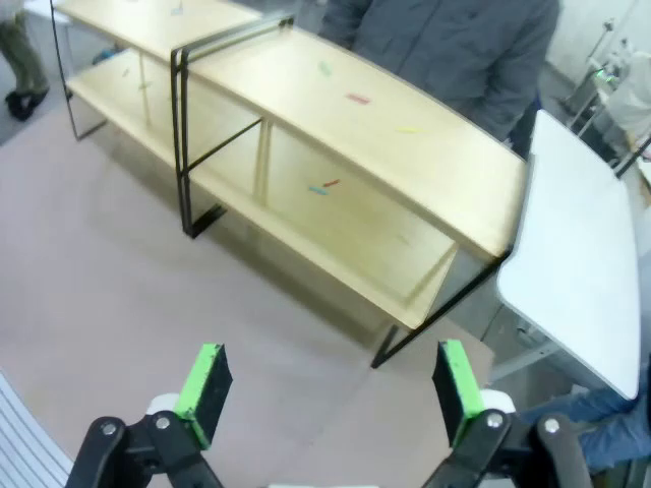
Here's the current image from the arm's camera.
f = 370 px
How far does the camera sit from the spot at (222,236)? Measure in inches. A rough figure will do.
26 in, roughly.
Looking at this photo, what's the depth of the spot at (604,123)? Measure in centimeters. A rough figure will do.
Roughly 215 cm.
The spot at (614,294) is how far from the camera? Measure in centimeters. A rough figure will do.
Looks like 87 cm.
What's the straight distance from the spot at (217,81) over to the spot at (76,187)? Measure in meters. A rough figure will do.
It's about 0.49 m.
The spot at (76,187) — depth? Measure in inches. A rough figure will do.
Looks like 25 in.
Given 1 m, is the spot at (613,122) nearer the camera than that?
no
